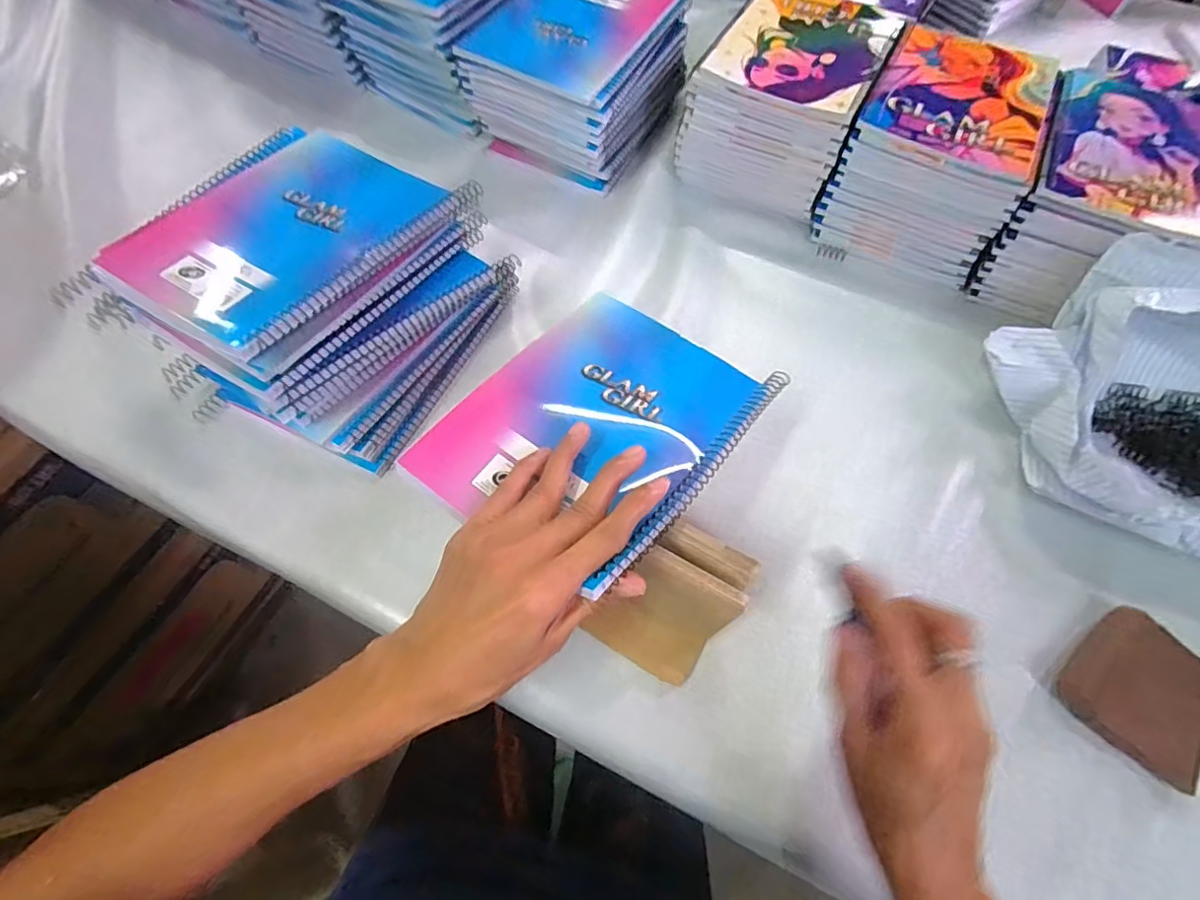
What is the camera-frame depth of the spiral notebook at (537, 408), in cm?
34.1
